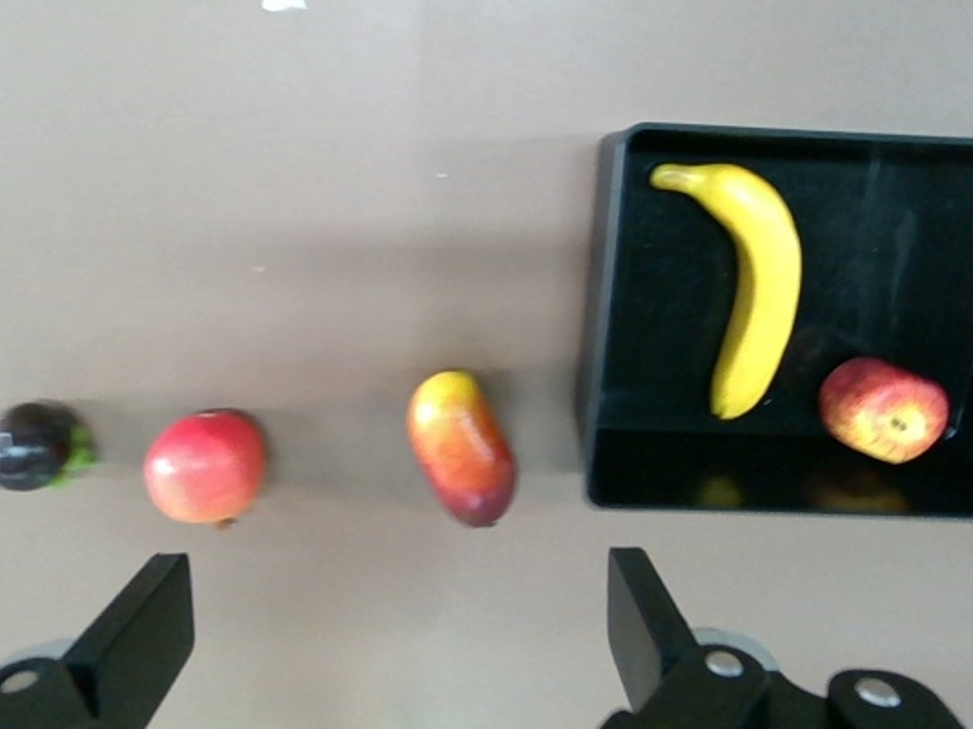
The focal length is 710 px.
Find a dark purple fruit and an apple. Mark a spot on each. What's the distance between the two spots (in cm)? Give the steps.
Dark purple fruit: at (33, 445), depth ~ 49.4 cm
Apple: at (884, 410), depth ~ 47.4 cm
Gap across the image ~ 58.8 cm
Depth gap = 49.4 - 47.4 = 2.0 cm
Distance = sqrt(gap across the image**2 + depth gap**2) = sqrt(58.8**2 + 2.0**2) = 58.8 cm
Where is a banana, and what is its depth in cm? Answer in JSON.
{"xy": [757, 290], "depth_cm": 48.6}
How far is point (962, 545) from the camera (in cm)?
57.9
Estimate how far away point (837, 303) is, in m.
0.520
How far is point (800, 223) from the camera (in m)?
0.503
